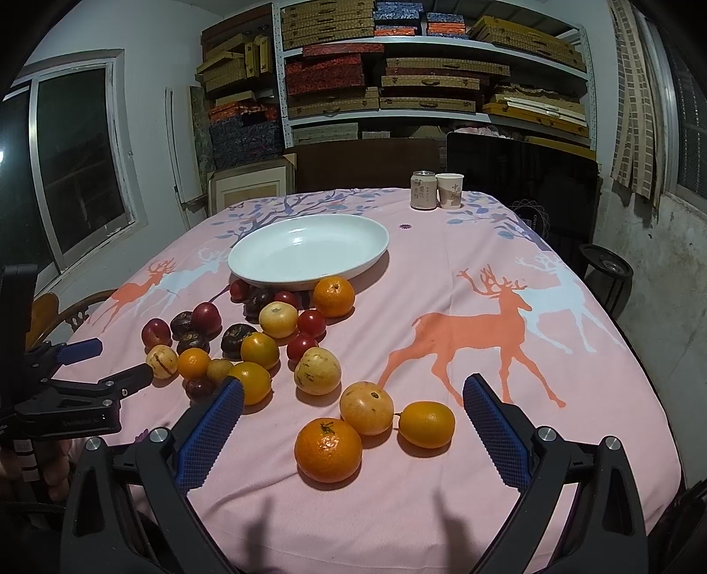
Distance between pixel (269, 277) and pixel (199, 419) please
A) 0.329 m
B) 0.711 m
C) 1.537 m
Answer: A
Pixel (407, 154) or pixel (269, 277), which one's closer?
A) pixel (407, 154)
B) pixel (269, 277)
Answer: B
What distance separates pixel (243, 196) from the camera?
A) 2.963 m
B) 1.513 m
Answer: B
